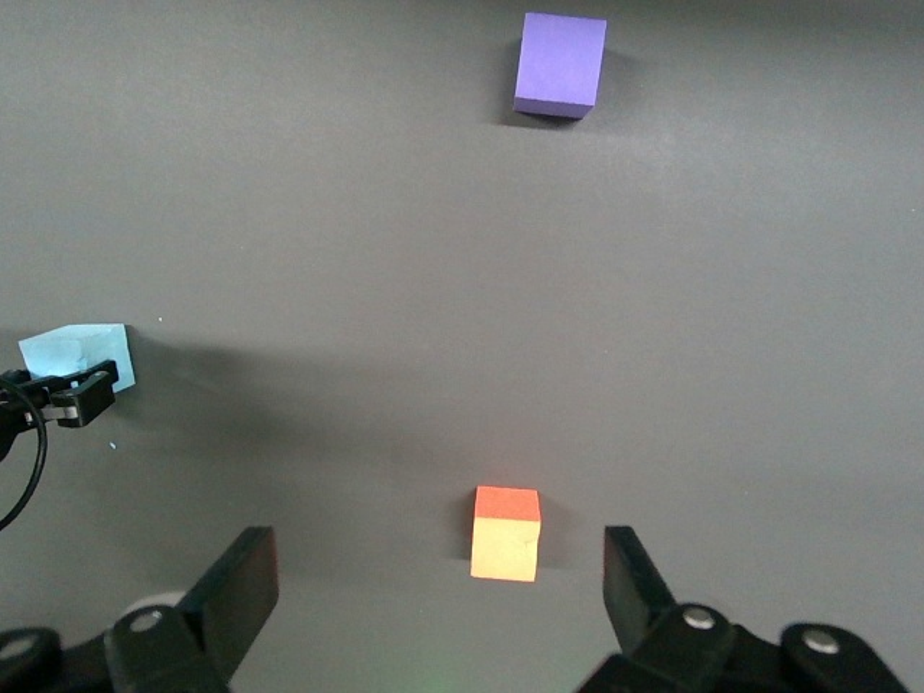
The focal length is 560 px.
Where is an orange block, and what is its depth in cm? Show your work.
Position in the image: (506, 536)
Edge pixels: (502, 579), (509, 488)
Size in pixels = √((509 − 502)² + (579 − 488)²) = 91 px
True size ≈ 8.4 cm
Depth = focal length × true size / size in pixels = 560 × 8.4 / 91 = 51.7 cm
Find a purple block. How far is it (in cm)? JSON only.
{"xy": [562, 65], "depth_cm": 41.4}
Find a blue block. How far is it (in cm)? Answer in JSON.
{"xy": [80, 354], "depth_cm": 49.2}
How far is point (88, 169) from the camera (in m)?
0.514
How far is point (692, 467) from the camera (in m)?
0.544
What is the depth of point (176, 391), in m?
0.561
